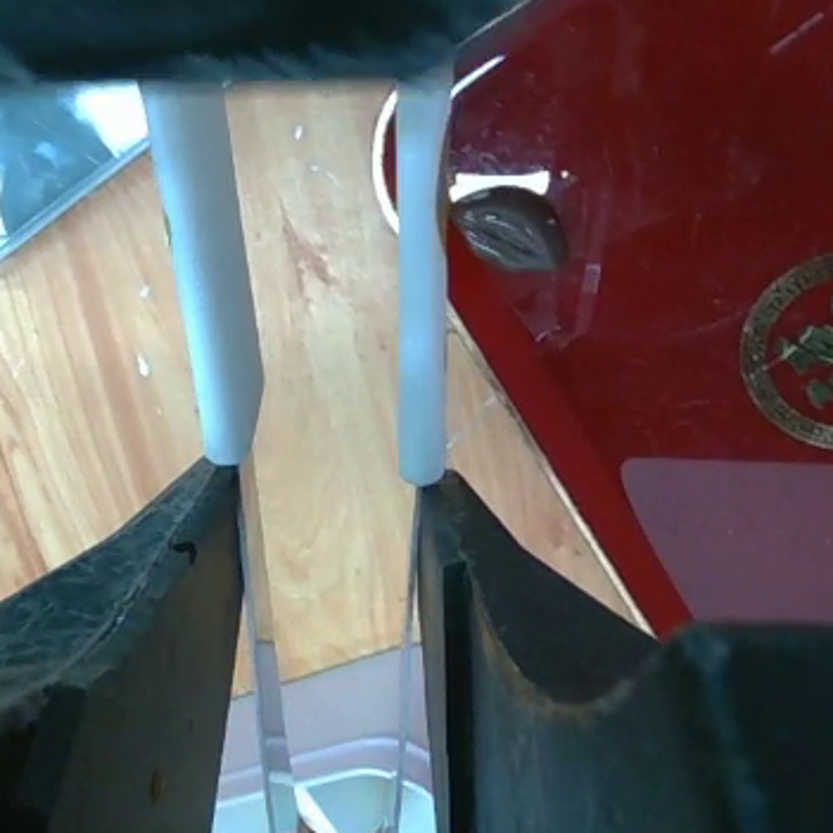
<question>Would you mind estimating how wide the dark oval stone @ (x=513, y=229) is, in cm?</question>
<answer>2.3</answer>
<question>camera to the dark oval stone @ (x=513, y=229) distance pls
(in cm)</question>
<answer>26.9</answer>
